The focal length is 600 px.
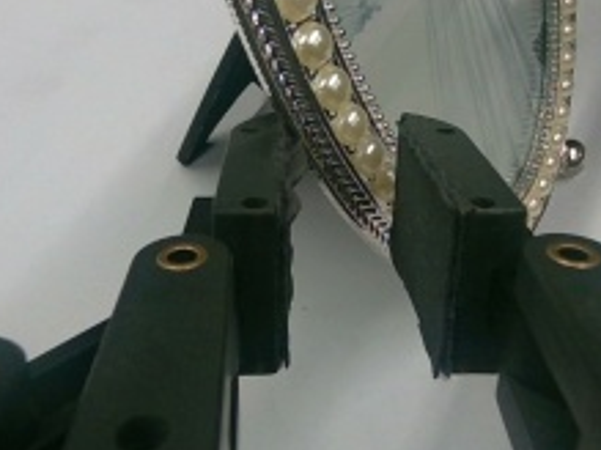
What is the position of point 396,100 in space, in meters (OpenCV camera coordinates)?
(0.019, -0.025, 0.118)

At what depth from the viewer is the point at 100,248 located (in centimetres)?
19.5

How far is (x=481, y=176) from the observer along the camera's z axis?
87 mm

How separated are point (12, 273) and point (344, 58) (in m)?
0.144

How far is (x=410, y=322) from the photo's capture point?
0.564 feet

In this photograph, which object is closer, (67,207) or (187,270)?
(187,270)

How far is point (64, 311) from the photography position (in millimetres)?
183

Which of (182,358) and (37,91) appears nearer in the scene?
(182,358)

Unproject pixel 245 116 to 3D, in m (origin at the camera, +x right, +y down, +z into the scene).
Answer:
(-0.021, -0.041, 0.224)

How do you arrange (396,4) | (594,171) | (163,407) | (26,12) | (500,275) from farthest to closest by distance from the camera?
1. (26,12)
2. (594,171)
3. (396,4)
4. (500,275)
5. (163,407)

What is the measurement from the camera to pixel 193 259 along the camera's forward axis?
0.254ft

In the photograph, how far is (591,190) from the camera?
193 mm

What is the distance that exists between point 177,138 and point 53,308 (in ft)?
0.247

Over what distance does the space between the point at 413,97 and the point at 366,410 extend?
84 millimetres

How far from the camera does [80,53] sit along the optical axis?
10.17 inches

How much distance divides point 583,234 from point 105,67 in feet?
0.647

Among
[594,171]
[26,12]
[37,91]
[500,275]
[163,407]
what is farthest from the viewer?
[26,12]

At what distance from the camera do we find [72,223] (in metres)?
0.202

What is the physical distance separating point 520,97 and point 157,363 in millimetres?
141

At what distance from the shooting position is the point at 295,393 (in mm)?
163

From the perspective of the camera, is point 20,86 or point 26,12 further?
point 26,12

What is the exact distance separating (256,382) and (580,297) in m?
0.112

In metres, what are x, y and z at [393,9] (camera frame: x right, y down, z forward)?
(0.018, -0.043, 0.115)
